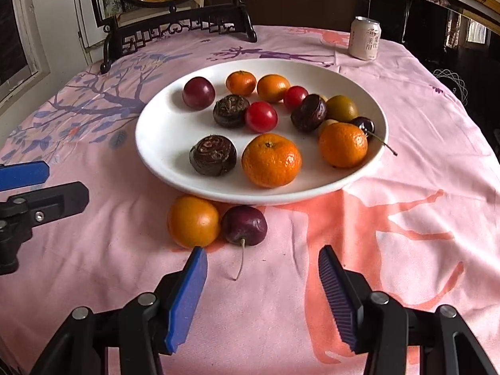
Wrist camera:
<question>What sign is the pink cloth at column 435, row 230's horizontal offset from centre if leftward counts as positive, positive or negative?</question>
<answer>negative</answer>
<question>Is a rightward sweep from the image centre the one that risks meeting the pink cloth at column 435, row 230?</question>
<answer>yes</answer>
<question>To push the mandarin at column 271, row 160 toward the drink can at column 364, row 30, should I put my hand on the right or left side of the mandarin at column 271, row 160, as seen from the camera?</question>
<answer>left</answer>
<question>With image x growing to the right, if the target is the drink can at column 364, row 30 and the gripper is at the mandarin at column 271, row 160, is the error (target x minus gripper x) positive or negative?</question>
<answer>positive</answer>
